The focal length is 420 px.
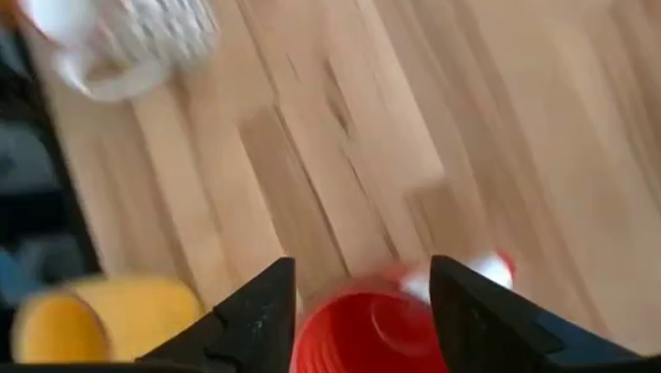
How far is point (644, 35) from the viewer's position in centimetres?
23.8

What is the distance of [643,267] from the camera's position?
0.238 m

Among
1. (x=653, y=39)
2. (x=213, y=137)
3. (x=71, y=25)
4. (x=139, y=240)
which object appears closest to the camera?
(x=653, y=39)

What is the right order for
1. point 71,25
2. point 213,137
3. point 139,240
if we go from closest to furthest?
1. point 71,25
2. point 213,137
3. point 139,240

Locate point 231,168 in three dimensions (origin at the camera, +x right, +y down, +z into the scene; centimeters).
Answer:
(-7.9, -1.4, 33.3)

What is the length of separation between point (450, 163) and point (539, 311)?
0.209 meters

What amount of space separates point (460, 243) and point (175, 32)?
0.244 metres

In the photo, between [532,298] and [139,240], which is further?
[139,240]

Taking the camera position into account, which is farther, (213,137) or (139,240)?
(139,240)

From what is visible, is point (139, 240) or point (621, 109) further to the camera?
point (139, 240)

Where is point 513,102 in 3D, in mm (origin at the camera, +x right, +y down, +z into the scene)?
(114, -52, 262)

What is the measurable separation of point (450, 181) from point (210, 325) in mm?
231

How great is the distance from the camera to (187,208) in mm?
349

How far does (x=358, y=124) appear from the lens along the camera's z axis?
29.7 cm

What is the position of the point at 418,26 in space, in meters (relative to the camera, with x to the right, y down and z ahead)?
(0.058, -0.106, 0.282)

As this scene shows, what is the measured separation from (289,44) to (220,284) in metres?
0.196

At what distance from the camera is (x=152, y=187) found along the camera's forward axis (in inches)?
14.24

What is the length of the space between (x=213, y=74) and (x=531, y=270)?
27.4 cm

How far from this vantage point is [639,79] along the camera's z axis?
9.42 inches

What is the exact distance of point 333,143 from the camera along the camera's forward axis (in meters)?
0.304

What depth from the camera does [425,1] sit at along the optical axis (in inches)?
11.02

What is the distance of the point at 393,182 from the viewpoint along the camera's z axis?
0.946 ft

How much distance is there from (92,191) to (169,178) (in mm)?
92
